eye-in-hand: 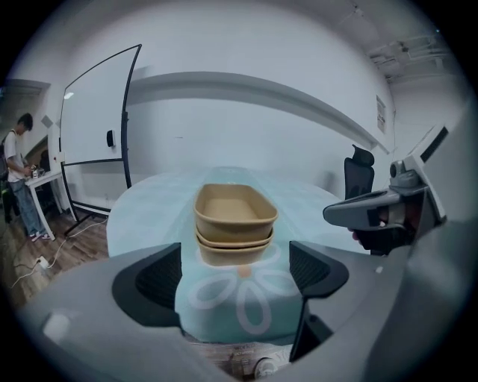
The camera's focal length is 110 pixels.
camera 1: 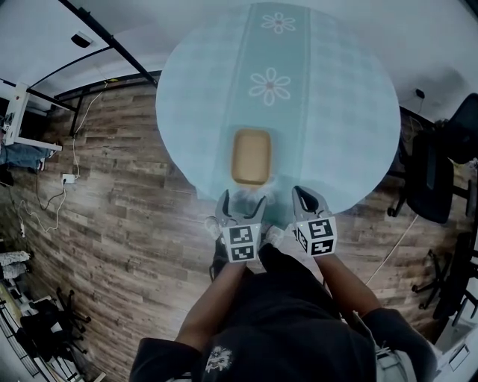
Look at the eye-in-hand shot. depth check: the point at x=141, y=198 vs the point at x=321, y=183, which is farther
The point at x=321, y=183

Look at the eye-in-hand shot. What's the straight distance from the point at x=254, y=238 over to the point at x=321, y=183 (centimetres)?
About 145.7 cm

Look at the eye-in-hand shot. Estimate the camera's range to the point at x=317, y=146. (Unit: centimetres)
About 103.3 cm

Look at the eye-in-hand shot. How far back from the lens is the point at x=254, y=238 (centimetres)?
About 13.6 cm

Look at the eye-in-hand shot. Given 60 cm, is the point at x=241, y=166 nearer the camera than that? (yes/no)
No

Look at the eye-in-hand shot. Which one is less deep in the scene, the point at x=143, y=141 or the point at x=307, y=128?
The point at x=143, y=141

